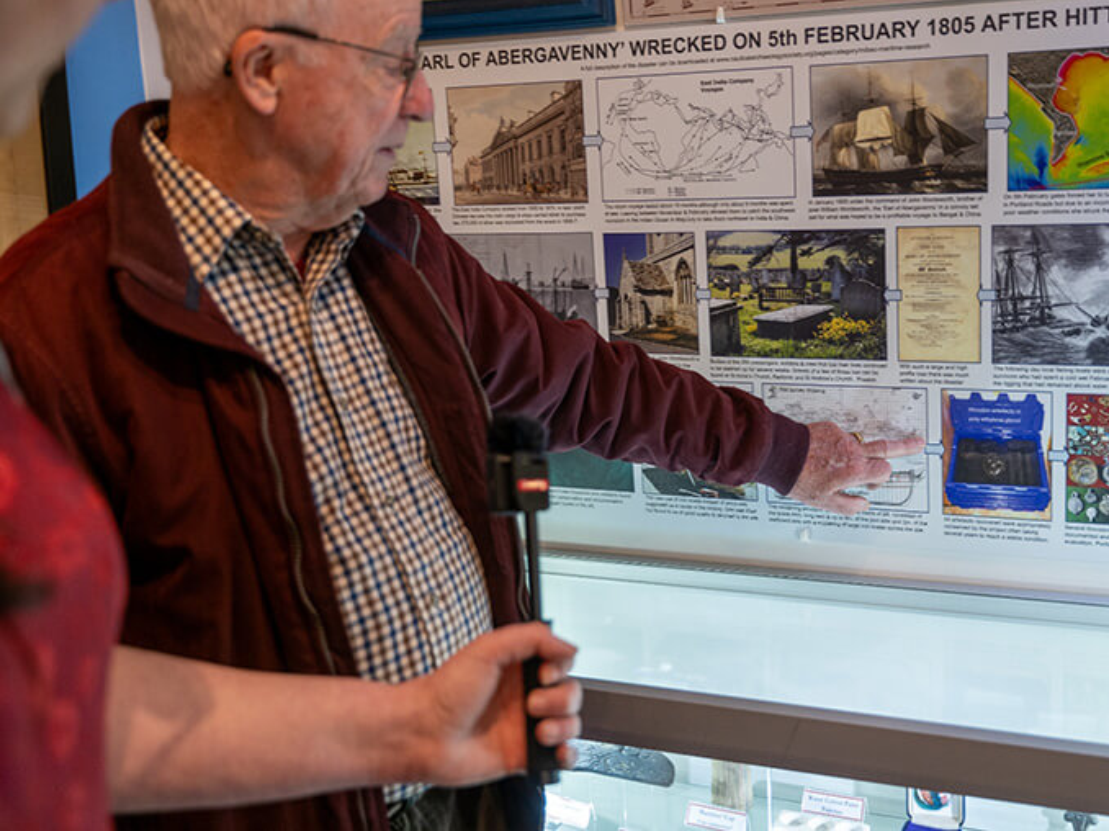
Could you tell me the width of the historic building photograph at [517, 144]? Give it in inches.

About 5.4 in, judging by the image.

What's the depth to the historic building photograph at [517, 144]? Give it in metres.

Roughly 1.780 m.

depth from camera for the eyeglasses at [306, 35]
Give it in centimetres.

It's 130.9 cm away.

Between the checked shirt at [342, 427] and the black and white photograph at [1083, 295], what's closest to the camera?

Pretty sure it's the checked shirt.

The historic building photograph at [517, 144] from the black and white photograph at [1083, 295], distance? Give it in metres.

Approximately 0.588 m.

